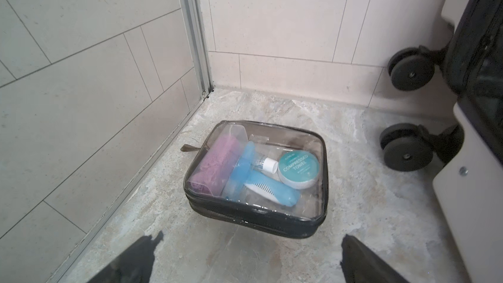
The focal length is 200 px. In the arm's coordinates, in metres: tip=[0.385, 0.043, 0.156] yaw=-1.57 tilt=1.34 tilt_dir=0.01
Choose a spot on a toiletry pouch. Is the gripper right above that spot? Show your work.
Toiletry pouch: pixel (237, 191)
Where the gripper would land: below the picture
Error right in the picture ≈ -0.021 m
Error up in the picture ≈ 0.121 m
Picture right, in the arm's axes = (cos(yaw), sin(yaw)) = (cos(-1.57), sin(-1.57)) = (0.001, -1.000)
Picture up, in the arm's axes = (-sin(yaw), cos(yaw)) = (1.000, 0.001)
Move = error right · picture right + error up · picture up = -0.021 · (0.001, -1.000) + 0.121 · (1.000, 0.001) = (0.121, 0.021) m
Goal = tip + move = (0.385, 0.043) + (0.121, 0.021) = (0.506, 0.064) m
Distance to move = √(0.121² + 0.021²) = 0.123 m
Lined up (within 0.02 m)? 0.123 ≥ 0.02, so no
